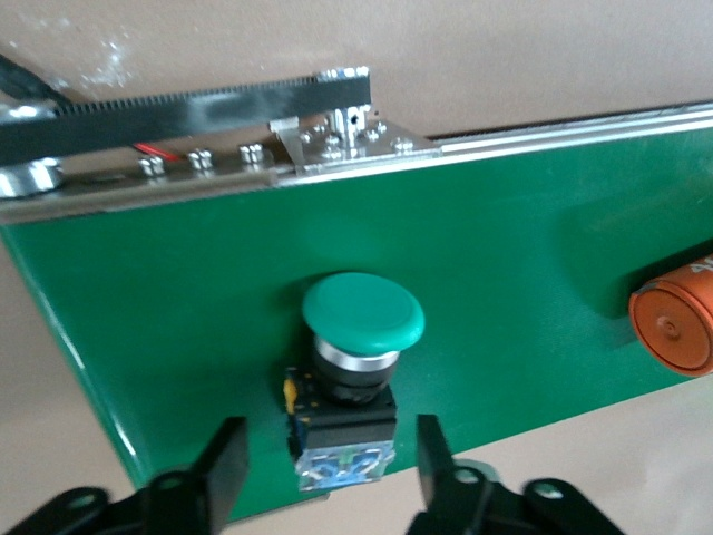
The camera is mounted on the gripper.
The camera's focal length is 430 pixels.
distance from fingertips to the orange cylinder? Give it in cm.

15.0

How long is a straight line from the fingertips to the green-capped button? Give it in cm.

5.7

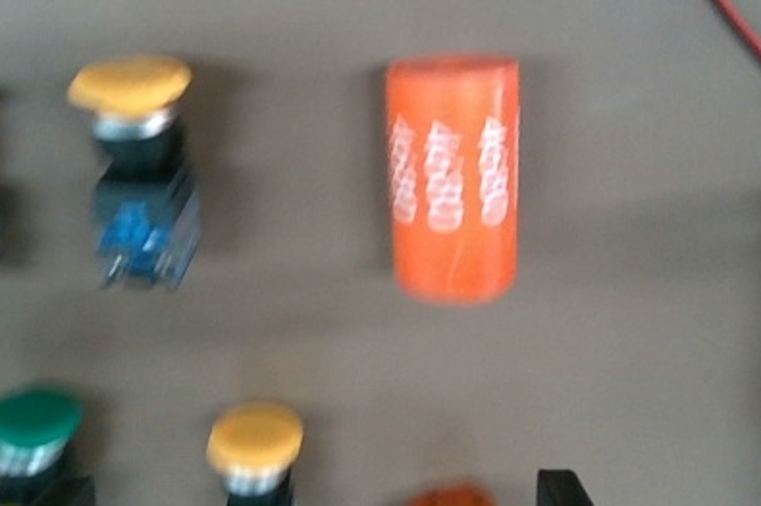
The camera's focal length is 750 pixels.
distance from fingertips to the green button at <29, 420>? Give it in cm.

19.9

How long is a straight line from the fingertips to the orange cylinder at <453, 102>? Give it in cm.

12.8

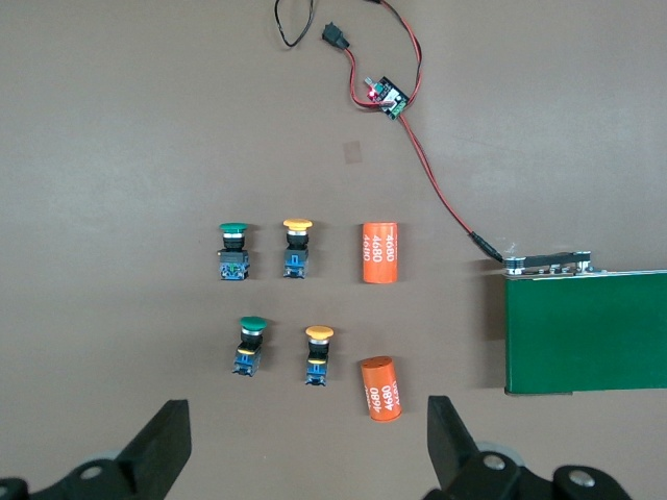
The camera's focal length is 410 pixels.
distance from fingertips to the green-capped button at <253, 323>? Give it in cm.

41.8

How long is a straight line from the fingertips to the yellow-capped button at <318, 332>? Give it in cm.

40.0

